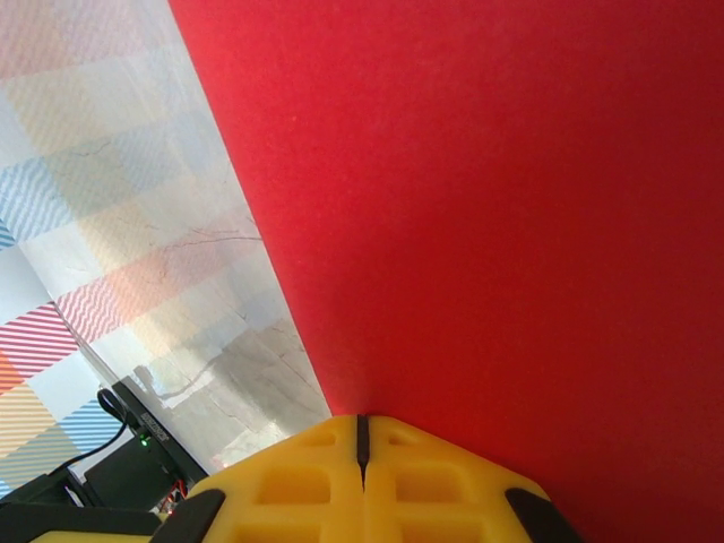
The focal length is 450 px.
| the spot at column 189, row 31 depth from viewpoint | 6.8 centimeters. |
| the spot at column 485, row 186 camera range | 4.6 centimeters. |
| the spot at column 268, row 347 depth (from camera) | 11.8 centimeters. |
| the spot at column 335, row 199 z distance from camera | 6.2 centimeters. |
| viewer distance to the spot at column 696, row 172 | 3.5 centimeters. |
